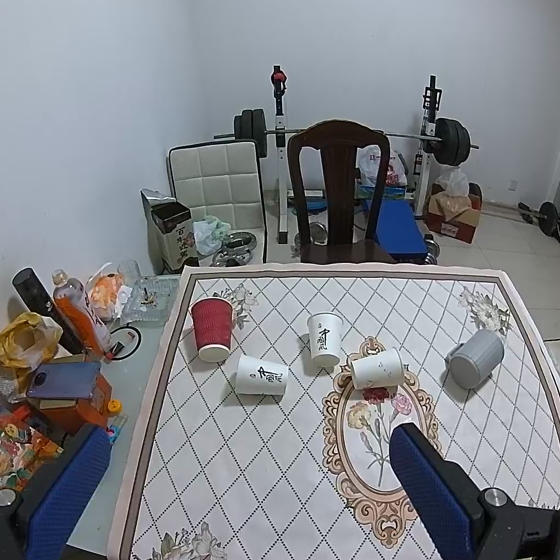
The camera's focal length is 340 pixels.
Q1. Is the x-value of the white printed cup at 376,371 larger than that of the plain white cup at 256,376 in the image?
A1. yes

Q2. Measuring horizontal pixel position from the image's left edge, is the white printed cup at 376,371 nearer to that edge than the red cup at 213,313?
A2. no

